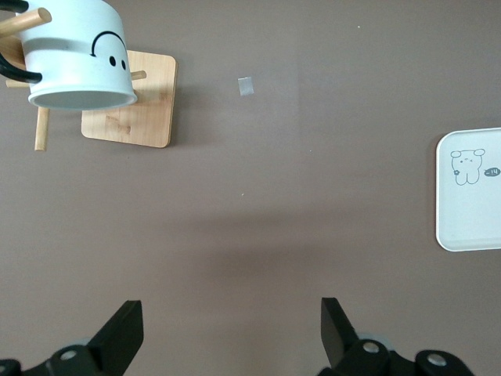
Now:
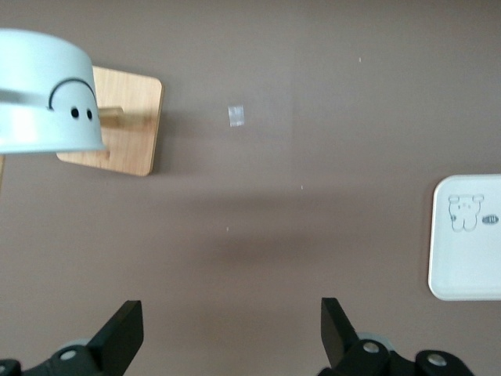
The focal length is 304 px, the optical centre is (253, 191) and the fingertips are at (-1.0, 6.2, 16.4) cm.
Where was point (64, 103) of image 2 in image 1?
[104, 50]
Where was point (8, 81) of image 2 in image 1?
[59, 31]
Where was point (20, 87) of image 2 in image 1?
[69, 36]
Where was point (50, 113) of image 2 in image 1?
[93, 59]
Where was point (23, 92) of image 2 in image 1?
[72, 40]
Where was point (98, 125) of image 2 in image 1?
[129, 75]
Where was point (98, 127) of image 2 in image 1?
[129, 77]
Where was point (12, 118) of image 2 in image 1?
[62, 63]
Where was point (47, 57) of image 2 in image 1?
[90, 12]
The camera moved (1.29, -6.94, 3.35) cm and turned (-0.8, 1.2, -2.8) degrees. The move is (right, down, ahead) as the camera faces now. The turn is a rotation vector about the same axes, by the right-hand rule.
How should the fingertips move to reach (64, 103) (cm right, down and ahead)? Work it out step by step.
In image 1: (104, 50)
Lens distortion: small
With the camera's turn undone = (104, 50) rotated by (0.8, -1.2, 2.8) degrees = (102, 36)
Parallax in y = 36 − 103 = -67 px
Pixels from centre = 36 − 191 = -155 px
Depth = (focal length × move down − pixels from centre × move ahead) / parallax = (304 × (-6.94) − (-155) × 3.35) / (-67) = (-2109.76 − (-519.25)) / (-67) = -1590.51 / (-67) = 23.7 cm
Right of the camera ≈ -14.9 cm
Down from the camera ≈ -7.0 cm
Offset = (right, down, depth) − fingertips = (-14.9, -7.0, 23.7) − (-1.0, 6.2, 16.4) = (-13.9, -13.2, 7.3) cm
Is that point where the fingertips would close? no
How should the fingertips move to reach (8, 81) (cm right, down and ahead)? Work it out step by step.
In image 1: (59, 31)
Lens distortion: small
With the camera's turn undone = (59, 31) rotated by (0.8, -1.2, 2.8) degrees = (57, 14)
Parallax in y = 14 − 81 = -67 px
Pixels from centre = 14 − 191 = -177 px
Depth = (focal length × move down − pixels from centre × move ahead) / parallax = (304 × (-6.94) − (-177) × 3.35) / (-67) = (-2109.76 − (-592.95)) / (-67) = -1516.81 / (-67) = 22.6 cm
Right of the camera ≈ -18.4 cm
Down from the camera ≈ -8.3 cm
Offset = (right, down, depth) − fingertips = (-18.4, -8.3, 22.6) − (-1.0, 6.2, 16.4) = (-17.4, -14.5, 6.2) cm
Is that point where the fingertips would close? no
